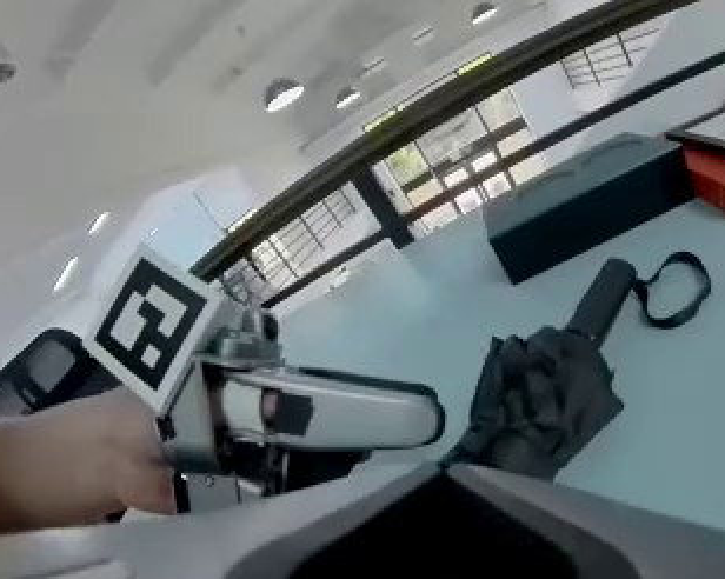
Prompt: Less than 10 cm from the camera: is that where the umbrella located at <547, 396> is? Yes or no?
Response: No.

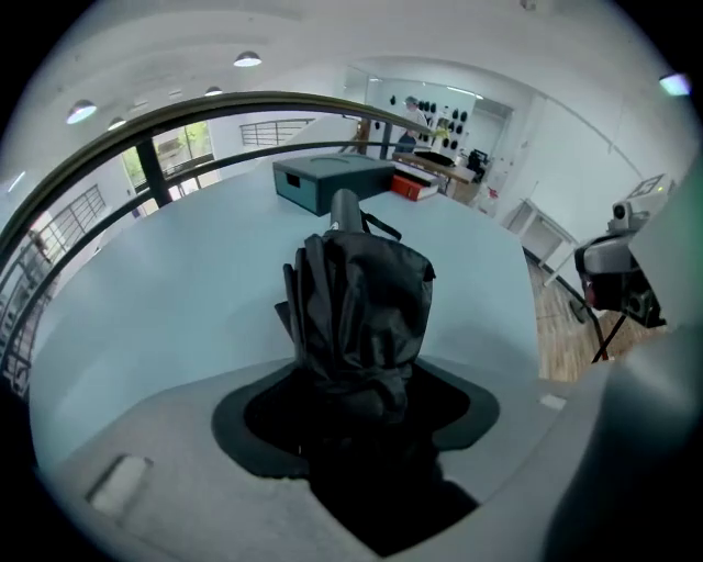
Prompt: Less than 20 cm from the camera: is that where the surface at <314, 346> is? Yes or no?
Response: Yes.

